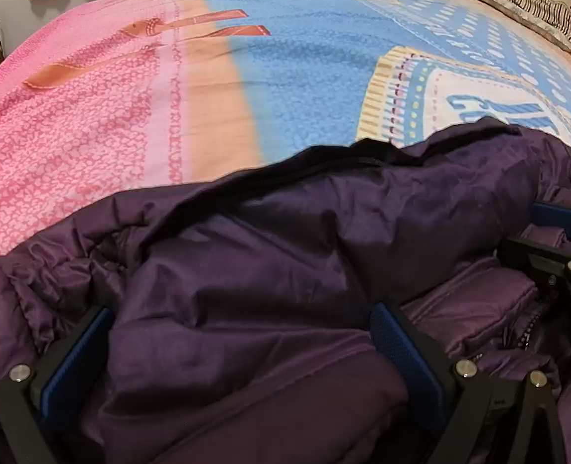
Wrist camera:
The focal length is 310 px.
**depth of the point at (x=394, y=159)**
114 mm

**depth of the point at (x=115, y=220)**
95 mm

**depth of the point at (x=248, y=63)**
220 mm

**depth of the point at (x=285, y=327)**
87 mm

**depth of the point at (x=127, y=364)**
64 mm

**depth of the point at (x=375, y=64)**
229 mm

